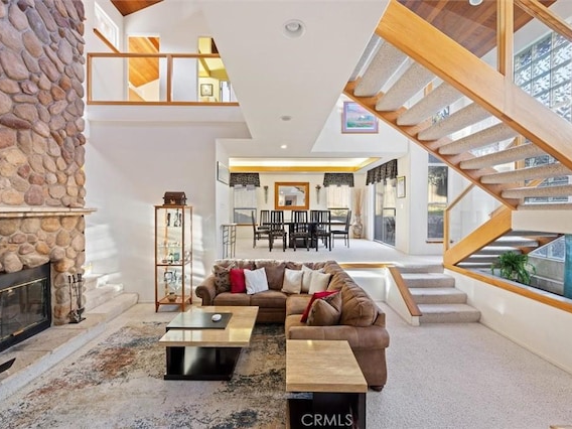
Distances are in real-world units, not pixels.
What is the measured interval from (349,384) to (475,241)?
3644 mm

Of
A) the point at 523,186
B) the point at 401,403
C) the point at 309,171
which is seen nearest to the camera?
the point at 401,403

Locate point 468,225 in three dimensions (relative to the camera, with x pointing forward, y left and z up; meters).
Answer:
(4.88, -2.86, -0.16)

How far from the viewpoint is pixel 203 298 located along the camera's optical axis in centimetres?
401

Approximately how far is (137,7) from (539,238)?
8.46 m

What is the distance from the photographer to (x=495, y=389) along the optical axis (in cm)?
268

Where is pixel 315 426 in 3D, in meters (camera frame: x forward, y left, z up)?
(1.98, -0.19, -1.35)

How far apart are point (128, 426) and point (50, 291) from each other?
7.47ft

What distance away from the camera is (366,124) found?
6.16 m

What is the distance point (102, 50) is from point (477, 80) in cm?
610

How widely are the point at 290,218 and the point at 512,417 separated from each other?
8.35 metres

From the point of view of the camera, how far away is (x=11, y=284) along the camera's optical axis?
119 inches

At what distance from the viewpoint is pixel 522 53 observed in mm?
3507

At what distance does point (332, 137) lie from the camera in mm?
6130

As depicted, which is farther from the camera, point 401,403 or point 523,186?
point 523,186

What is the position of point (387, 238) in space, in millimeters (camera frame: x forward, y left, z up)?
(8316, -2701, -631)

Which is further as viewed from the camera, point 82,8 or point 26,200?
point 82,8

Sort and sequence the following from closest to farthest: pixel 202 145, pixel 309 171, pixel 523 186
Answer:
pixel 523 186
pixel 202 145
pixel 309 171

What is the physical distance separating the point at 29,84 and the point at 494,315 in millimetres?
5996

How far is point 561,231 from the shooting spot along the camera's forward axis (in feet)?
10.4

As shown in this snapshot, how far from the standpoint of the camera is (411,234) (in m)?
6.53

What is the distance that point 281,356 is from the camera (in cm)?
318

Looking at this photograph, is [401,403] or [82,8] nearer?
[401,403]
